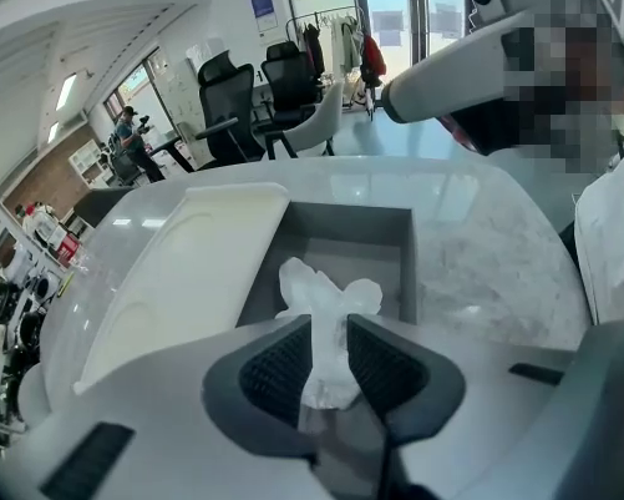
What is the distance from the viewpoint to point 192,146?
9.278ft

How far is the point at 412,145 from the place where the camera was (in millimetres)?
1670

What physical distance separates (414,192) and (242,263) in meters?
0.235

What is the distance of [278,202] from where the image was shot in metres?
0.165

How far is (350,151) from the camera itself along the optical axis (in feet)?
5.857

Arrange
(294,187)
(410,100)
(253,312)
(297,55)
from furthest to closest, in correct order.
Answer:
(297,55)
(294,187)
(253,312)
(410,100)

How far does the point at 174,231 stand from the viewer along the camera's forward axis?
17.4 centimetres

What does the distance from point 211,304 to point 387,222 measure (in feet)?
0.512

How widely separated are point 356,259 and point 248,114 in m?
1.173

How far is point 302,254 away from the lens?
0.682 ft

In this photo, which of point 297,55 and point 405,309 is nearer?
point 405,309

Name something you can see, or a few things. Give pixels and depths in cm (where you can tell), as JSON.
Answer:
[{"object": "open grey box", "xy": [351, 242], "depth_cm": 20.0}, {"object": "crumpled paper", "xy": [329, 296]}]

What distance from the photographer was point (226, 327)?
112 mm

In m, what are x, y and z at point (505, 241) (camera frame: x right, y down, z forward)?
(0.225, -0.003, 0.156)

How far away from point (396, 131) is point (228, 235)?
2.530 metres

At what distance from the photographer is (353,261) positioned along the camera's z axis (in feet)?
0.624

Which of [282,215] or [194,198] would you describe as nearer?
[282,215]

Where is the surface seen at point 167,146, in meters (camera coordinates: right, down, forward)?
(-0.943, -0.623, 0.944)
